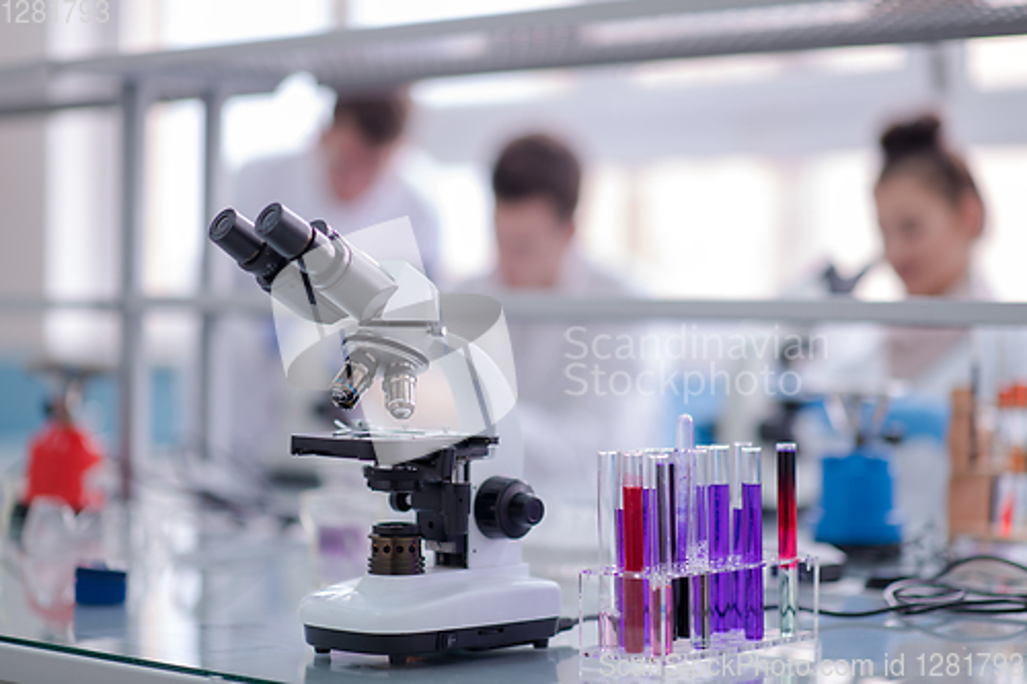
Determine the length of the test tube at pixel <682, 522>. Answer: 16.3 cm
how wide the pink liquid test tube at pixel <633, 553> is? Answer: 1.3 cm
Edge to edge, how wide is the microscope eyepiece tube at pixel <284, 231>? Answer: 2.7 cm
